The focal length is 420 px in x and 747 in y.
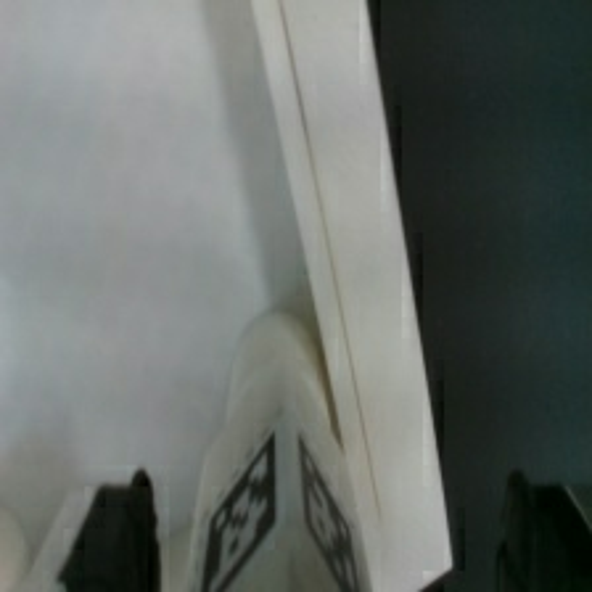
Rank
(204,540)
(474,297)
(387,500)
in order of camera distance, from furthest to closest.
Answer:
(474,297) > (387,500) > (204,540)

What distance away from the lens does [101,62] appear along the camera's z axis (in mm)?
130

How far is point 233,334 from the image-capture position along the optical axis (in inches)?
5.80

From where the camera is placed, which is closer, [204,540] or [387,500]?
[204,540]

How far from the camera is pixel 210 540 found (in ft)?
0.307

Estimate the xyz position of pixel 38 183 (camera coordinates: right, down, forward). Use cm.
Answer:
(-8.4, -1.9, 13.4)

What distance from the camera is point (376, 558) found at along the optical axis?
0.444ft

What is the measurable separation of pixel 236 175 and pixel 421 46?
6.6 cm

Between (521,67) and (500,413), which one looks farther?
(500,413)

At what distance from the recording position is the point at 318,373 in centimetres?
13.2

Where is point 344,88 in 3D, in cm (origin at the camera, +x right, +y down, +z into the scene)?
(1.2, -3.0, 11.0)

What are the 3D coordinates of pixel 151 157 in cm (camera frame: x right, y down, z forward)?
(-4.8, -2.4, 13.6)

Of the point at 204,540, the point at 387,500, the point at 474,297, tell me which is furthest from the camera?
the point at 474,297

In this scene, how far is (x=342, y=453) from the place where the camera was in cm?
12.6

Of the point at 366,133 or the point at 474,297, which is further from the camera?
the point at 474,297

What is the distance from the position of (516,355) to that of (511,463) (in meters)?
0.026

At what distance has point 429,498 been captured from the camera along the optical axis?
13.4 centimetres

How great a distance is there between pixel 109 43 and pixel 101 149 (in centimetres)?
1.9

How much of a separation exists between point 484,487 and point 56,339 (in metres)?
0.163

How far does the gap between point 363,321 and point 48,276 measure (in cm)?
10.4

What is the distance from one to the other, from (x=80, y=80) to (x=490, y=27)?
0.132m

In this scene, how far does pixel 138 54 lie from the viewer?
13.0 cm

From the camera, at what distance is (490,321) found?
156 mm
